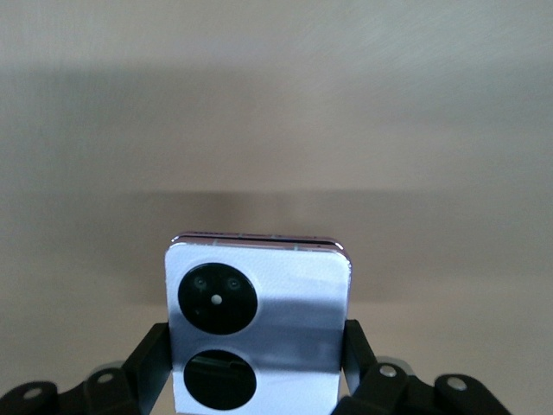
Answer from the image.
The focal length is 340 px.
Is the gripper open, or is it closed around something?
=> Closed around an object
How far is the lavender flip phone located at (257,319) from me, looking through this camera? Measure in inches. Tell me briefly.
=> Approximately 5.5 in.
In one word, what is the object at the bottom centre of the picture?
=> Phone
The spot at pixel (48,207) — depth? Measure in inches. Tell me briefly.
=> Depth: 8.9 in.
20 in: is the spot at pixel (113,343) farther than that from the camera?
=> No.
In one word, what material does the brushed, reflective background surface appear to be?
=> Metal
